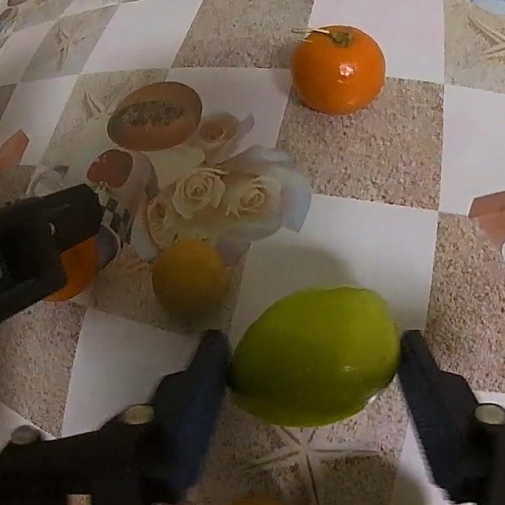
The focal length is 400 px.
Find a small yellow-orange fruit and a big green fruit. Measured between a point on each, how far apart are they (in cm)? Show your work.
Small yellow-orange fruit: pixel (189, 274), depth ≈ 12.4 cm
Big green fruit: pixel (315, 354), depth ≈ 9.5 cm
Offset across the image ≈ 4.4 cm
Depth offset = 12.4 − 9.5 = 2.9 cm
Distance = √(offset across the image² + depth offset²) = √(4.4² + 2.9²) = 5.3 cm
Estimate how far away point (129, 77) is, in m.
0.182
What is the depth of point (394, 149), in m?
0.148
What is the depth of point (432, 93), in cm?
15.4
